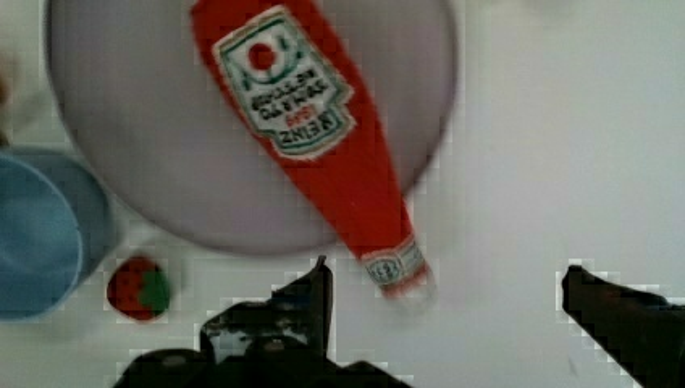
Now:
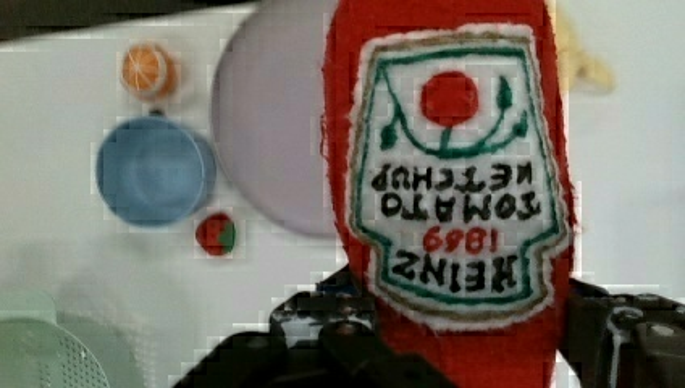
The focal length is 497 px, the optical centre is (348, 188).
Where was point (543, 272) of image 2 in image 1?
moved
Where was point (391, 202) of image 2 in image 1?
moved
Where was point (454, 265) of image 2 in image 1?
moved
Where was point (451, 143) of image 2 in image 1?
moved
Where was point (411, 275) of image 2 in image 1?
moved
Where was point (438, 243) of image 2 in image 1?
moved
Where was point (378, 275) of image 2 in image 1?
moved
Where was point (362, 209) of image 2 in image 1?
moved
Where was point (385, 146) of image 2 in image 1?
moved
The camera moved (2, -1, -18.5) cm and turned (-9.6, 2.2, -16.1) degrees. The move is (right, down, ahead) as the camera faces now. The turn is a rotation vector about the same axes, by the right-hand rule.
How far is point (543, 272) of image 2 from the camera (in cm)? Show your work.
Same point in image 1: it moved, so can't triangulate
Depth by eye: about 13.1 cm
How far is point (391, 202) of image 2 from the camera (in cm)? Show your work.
Same point in image 1: it moved, so can't triangulate
Depth by eye: about 13.1 cm
